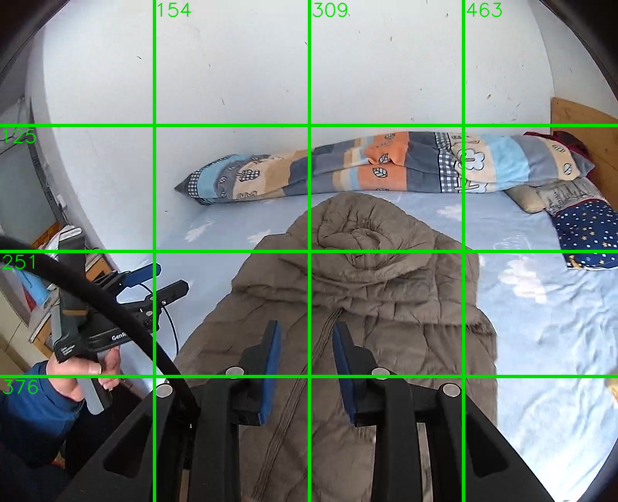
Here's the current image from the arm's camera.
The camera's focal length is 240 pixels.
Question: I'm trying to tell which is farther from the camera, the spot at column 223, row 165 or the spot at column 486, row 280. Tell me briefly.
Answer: The spot at column 223, row 165 sits farther back.

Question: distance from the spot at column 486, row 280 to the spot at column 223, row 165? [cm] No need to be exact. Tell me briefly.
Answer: Around 114 cm, point to point.

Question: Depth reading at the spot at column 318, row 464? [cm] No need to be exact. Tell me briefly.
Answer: Maybe 20 cm.

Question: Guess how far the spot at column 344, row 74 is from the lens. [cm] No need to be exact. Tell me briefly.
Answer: Its depth is about 89 cm.

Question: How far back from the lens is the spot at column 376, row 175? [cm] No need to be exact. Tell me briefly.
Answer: Depth: 75 cm.

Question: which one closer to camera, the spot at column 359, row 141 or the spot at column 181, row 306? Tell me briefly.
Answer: The spot at column 181, row 306 is the nearer one.

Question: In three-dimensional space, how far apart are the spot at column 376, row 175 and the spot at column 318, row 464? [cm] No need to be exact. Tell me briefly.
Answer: Around 80 cm.

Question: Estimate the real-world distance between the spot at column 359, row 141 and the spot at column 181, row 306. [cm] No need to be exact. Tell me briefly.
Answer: I get 103 cm.

